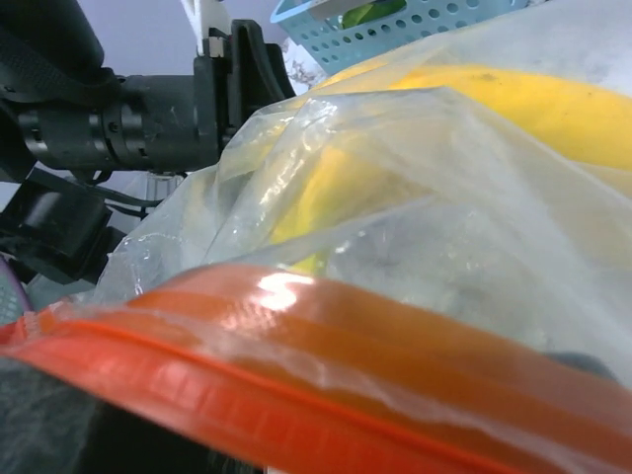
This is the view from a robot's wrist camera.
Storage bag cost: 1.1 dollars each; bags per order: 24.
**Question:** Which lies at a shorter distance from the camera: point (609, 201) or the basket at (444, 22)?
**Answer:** point (609, 201)

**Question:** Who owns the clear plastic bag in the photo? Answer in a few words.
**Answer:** Can't tell from the photo.

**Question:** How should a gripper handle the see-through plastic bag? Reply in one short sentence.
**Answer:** Pinch it gently by its stiffer sealed edge so the thin film doesn't tear.

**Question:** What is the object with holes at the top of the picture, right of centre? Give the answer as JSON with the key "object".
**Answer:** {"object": "basket"}

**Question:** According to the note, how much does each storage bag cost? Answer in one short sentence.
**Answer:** Each storage bag costs 1.1 dollars.

